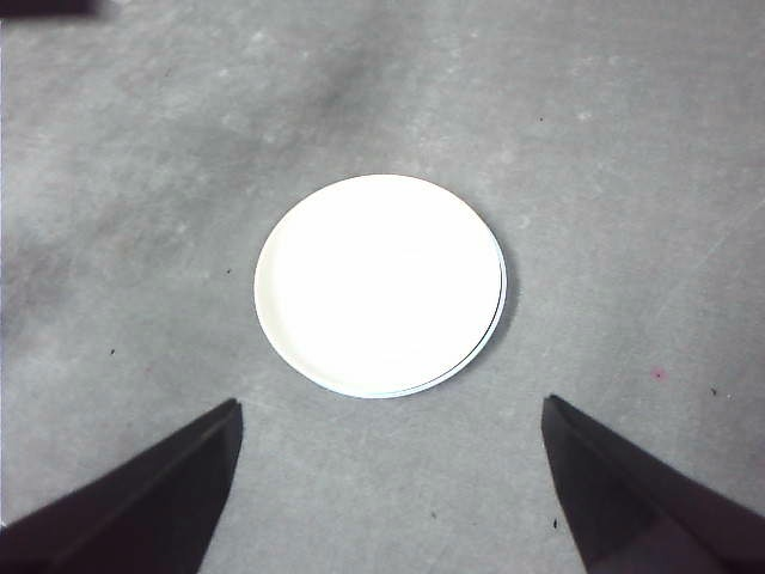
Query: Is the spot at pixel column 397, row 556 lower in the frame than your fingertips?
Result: Yes.
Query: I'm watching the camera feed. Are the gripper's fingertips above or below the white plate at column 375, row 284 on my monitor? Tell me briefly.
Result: The gripper's fingertips appear below the white plate at column 375, row 284 in the image.
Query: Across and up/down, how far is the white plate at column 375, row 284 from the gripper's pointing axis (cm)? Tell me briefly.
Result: You'd move 1.4 cm left and 9.6 cm down.
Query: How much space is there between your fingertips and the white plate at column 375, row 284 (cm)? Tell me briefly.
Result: About 34.7 cm from the white plate.
